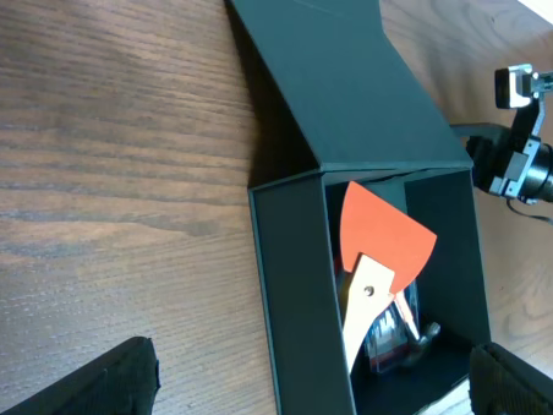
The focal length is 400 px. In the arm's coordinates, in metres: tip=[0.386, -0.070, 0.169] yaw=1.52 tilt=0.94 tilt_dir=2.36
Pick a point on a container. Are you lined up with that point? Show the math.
Container: pixel (302, 294)
Where the gripper would land, going straight down: (100, 320)
Offset right in the image: about 0.110 m
Offset up in the image: about 0.017 m
Image right, in the arm's axes = (cos(yaw), sin(yaw)) = (cos(1.52), sin(1.52)) = (0.051, 0.999)
Image up, in the arm's axes = (-sin(yaw), cos(yaw)) = (-0.999, 0.051)
Move = offset right * image right + offset up * image up = 0.110 * (0.051, 0.999) + 0.017 * (-0.999, 0.051) = (-0.011, 0.111) m
New position = tip + move = (0.386, -0.070) + (-0.011, 0.111) = (0.375, 0.041) m
Length of the move = sqrt((-0.011)^2 + 0.111^2) = 0.112 m
Lined up (within 0.02 m)? 0.112 >= 0.02, so no
